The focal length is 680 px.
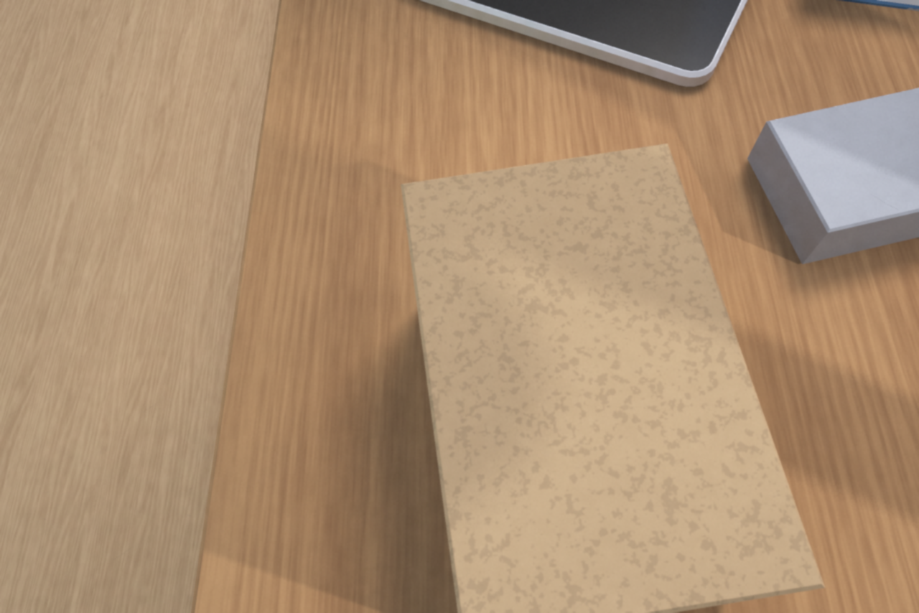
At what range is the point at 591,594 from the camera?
13.5cm

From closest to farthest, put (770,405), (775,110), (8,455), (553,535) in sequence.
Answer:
(553,535) < (770,405) < (775,110) < (8,455)

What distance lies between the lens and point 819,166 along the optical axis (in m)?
0.231

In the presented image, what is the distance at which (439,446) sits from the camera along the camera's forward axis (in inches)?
5.87

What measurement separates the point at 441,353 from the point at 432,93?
15.9cm

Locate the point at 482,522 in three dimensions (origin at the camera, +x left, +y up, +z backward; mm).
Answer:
(-5, -45, -142)

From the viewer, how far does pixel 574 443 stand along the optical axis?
0.148 m

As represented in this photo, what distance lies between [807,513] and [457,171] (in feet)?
0.546

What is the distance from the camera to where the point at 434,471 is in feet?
0.707

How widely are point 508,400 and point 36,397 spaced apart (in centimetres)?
95.8

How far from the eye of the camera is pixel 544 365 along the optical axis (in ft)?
0.512

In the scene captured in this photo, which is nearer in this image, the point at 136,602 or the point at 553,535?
the point at 553,535

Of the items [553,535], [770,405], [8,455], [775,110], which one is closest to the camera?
[553,535]

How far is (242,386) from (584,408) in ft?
0.424

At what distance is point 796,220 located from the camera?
23.6 cm

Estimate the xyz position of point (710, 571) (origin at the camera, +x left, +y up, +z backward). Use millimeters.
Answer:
(-50, -52, -135)

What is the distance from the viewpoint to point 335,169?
0.269 metres

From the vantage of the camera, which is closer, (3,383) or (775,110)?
(775,110)

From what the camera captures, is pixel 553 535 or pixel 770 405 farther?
pixel 770 405

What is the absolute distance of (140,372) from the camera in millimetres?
920

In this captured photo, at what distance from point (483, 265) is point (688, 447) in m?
0.063

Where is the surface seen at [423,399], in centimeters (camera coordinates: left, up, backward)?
(1.2, -3.1, -22.6)

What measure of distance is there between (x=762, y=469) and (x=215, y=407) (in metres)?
0.847
